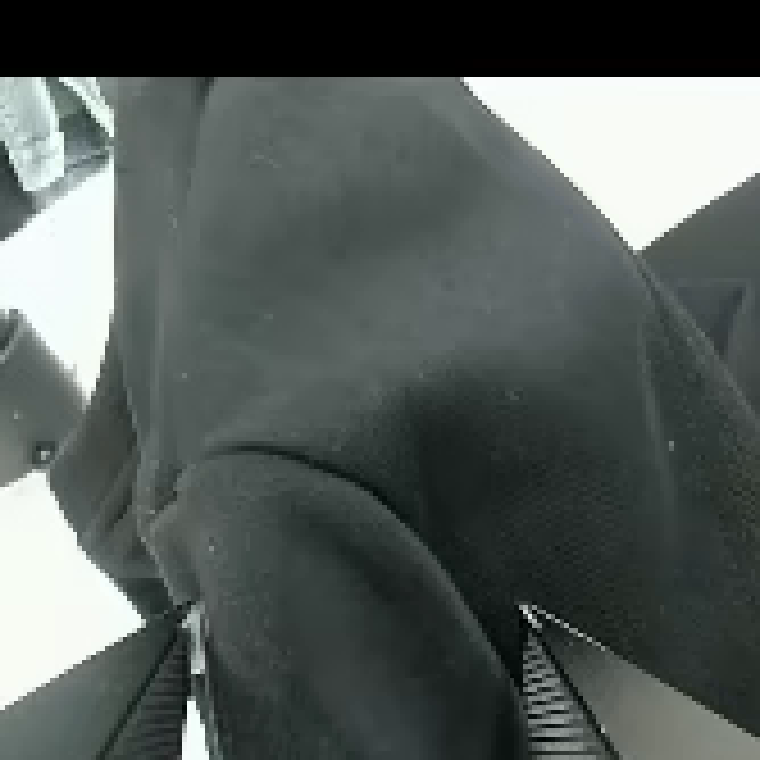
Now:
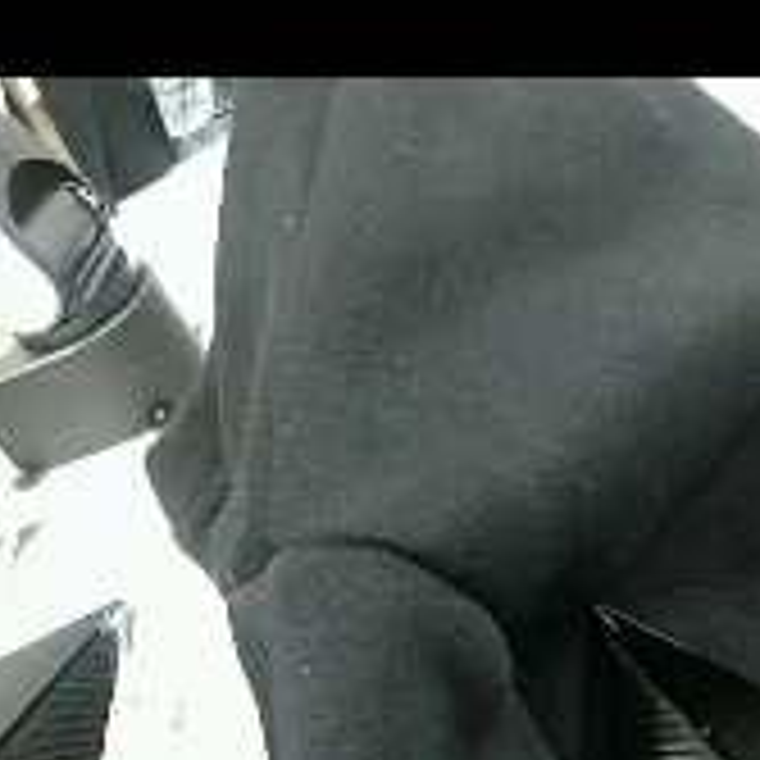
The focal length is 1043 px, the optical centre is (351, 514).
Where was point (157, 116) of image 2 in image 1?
[10, 171]
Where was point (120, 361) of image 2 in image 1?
[0, 406]
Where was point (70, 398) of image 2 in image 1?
out of view
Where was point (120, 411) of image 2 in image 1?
[4, 456]
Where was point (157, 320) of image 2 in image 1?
[33, 364]
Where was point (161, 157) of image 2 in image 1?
[17, 209]
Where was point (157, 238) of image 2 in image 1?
[21, 289]
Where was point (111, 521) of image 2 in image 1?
[5, 560]
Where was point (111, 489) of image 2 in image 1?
[1, 530]
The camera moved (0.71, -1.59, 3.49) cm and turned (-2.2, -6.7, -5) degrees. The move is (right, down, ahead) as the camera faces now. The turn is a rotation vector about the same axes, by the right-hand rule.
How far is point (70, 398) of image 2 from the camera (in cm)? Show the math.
Match in image 1: out of view, so can't triangulate
Depth by eye ≈ 65.6 cm
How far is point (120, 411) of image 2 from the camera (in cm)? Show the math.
Match in image 1: (4, 456)
Lens distortion: small
Corrected for the turn = (4, 456) rotated by (2.2, 6.7, 5) degrees = (142, 394)
Disparity in x = 142 - 120 = 22 px
Pixels from centre = 142 - 351 = -209 px
Depth = (focal length · move right - pixels from centre · move ahead) / disparity = (1043 · 0.71 - (-209) · 3.49) / 22 = (740.53 - (-729.41)) / 22 = 1469.94 / 22 = 66.8 cm
